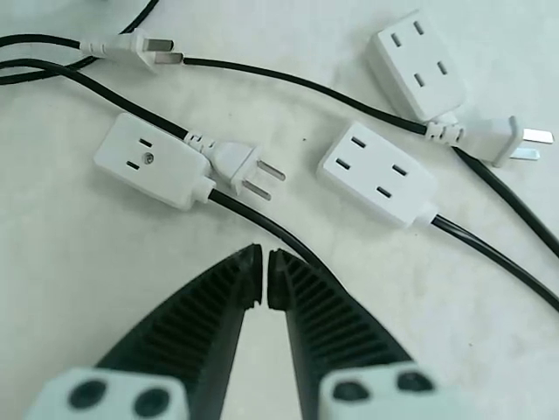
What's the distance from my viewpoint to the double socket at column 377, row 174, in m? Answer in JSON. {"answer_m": 0.177}
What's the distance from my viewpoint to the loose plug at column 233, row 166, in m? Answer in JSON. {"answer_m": 0.192}
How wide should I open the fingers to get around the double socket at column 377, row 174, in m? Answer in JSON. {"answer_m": 0.030}
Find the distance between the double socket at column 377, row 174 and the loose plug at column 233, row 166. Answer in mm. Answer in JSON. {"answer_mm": 69}
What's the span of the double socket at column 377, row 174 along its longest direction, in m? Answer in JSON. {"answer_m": 0.057}
